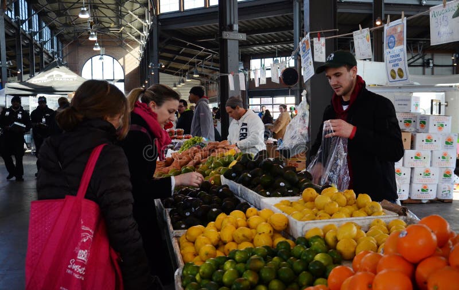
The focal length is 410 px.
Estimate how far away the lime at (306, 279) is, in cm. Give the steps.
Opposite edges: (297, 283), (314, 277)
Physical size ≈ 6.7 cm
Size in pixels = √((314 − 297)² + (283 − 277)²) = 18 px
Depth = focal length × physical size / size in pixels = 410 × 6.7 / 18 = 152.6 cm
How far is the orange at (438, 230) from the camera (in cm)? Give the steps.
Opposite edges: (424, 217), (446, 243)
Physical size ≈ 10.6 cm
Size in pixels = √((446 − 424)² + (243 − 217)²) = 34 px
Depth = focal length × physical size / size in pixels = 410 × 10.6 / 34 = 127.8 cm
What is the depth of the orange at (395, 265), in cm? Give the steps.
Opposite edges: (378, 262), (414, 269)
Physical size ≈ 10.3 cm
Size in pixels = √((414 − 378)² + (269 − 262)²) = 37 px
Depth = focal length × physical size / size in pixels = 410 × 10.3 / 37 = 114.1 cm
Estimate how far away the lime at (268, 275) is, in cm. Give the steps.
Opposite edges: (267, 266), (267, 283)
Physical size ≈ 6.7 cm
Size in pixels = 283 − 266 = 17 px
Depth = focal length × physical size / size in pixels = 410 × 6.7 / 17 = 161.6 cm
